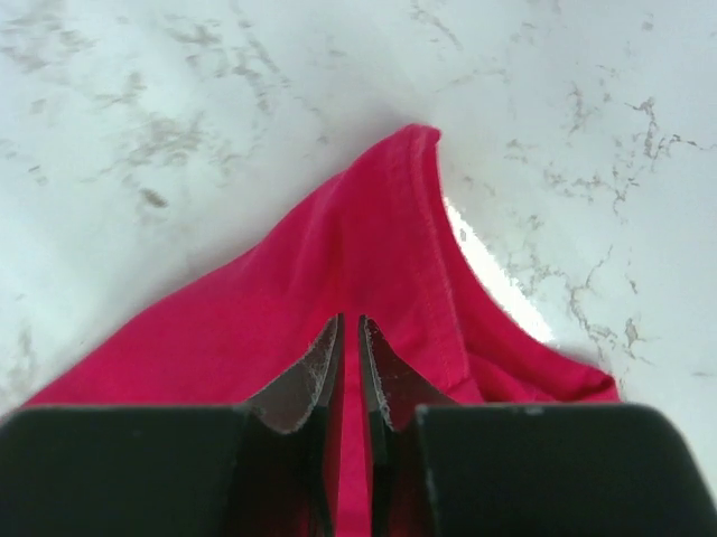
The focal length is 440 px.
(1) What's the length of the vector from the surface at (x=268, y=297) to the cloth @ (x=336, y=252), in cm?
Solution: 3.7cm
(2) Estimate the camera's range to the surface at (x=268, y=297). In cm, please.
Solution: 19.1cm
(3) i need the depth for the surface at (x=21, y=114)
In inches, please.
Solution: 7.7in
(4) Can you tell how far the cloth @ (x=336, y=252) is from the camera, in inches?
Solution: 7.2in
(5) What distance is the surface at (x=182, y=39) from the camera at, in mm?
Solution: 184mm
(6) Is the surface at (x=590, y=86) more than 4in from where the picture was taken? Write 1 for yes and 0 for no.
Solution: 1
